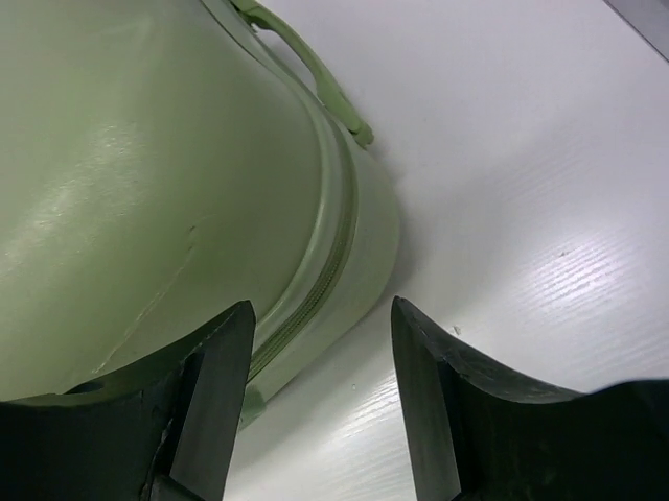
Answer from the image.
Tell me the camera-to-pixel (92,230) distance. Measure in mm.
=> 140
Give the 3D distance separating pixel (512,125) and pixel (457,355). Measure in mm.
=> 262
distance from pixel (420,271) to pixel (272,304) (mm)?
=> 153
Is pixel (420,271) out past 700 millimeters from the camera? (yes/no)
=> no
